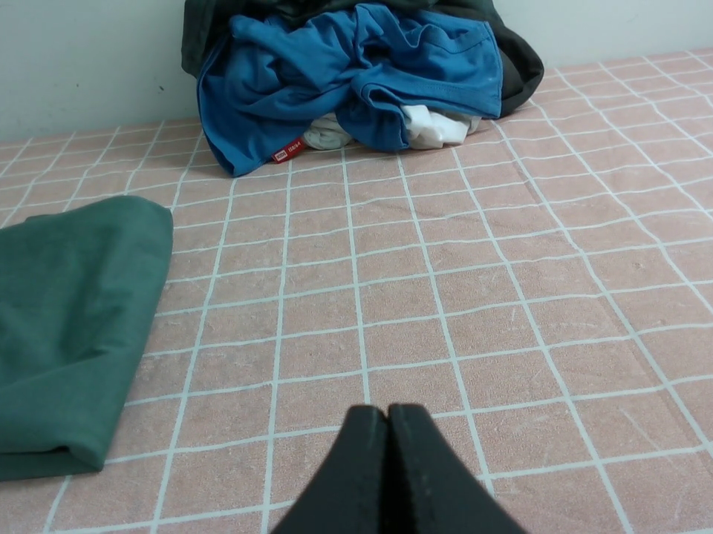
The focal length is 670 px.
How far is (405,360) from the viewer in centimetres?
36.7

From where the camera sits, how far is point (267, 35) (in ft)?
1.881

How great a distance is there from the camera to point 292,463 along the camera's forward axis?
0.316m

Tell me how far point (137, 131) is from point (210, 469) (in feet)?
1.692

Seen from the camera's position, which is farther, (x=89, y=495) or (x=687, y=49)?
(x=687, y=49)

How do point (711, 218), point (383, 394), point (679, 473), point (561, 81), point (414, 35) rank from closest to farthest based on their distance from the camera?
1. point (679, 473)
2. point (383, 394)
3. point (711, 218)
4. point (414, 35)
5. point (561, 81)

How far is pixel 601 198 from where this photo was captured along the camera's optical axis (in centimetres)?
49.2

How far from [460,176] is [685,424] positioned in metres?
0.291

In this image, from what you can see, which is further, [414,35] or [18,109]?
[18,109]

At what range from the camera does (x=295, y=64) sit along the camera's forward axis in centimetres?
56.5

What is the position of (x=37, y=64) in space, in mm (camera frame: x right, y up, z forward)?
(-342, 218, 735)

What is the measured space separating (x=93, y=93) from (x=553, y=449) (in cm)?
64.9

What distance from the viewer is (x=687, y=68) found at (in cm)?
70.4

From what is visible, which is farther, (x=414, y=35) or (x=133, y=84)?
(x=133, y=84)

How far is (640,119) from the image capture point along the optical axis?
605mm

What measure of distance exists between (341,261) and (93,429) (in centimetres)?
19.5

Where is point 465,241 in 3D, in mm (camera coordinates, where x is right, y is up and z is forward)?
(75, 18, 463)

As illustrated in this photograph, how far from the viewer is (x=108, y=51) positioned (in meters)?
0.729

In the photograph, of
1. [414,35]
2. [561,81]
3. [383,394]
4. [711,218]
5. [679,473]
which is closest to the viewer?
[679,473]

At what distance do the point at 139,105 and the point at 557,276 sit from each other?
1.768 ft

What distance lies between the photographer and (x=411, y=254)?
1.502ft

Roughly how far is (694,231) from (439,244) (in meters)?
0.166

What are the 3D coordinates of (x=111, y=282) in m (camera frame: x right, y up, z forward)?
(-0.145, -0.009, 0.401)
